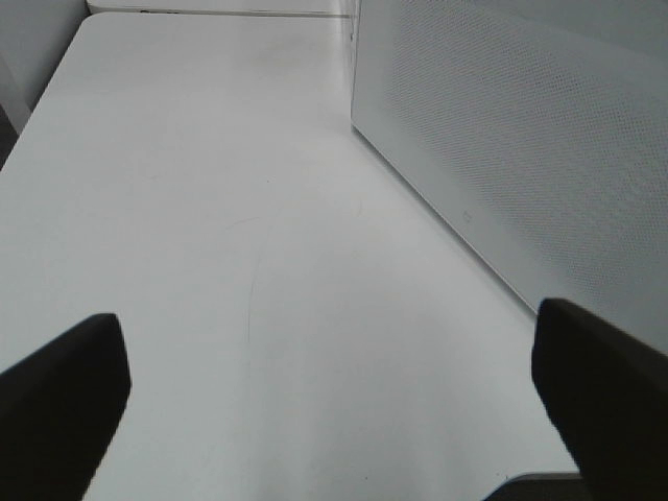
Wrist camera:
| farther from lens, the spot at pixel (591, 120) or the spot at pixel (292, 362) | The spot at pixel (292, 362) |
| the spot at pixel (513, 94) → the spot at pixel (578, 173) length | 6.5cm |
| camera depth of the spot at pixel (513, 94) | 33.0cm |
| sensor-to-spot at pixel (578, 173) distance | 30.7cm |
| the spot at pixel (174, 188) camera range | 46.8cm |
| sensor-to-spot at pixel (437, 312) distance | 39.1cm |
